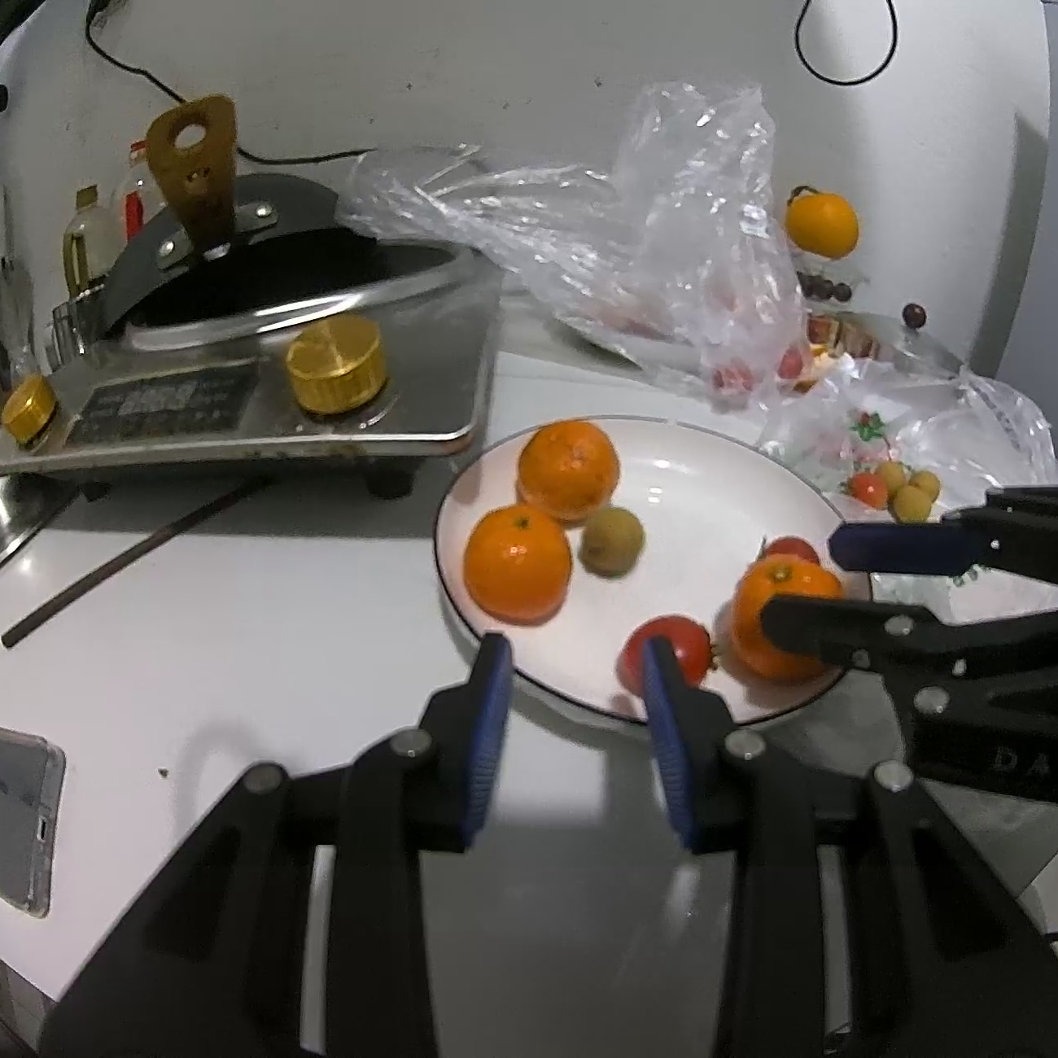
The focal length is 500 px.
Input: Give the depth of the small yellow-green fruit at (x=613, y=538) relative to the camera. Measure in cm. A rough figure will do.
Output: Close to 20 centimetres.
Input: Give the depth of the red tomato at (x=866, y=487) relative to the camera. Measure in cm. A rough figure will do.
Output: Close to 26 centimetres.
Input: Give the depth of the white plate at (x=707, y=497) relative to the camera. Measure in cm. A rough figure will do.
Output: Close to 25 centimetres.
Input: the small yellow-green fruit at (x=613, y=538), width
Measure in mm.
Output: Around 25 millimetres across.
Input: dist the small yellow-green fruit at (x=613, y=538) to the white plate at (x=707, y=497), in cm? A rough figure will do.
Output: ~7 centimetres
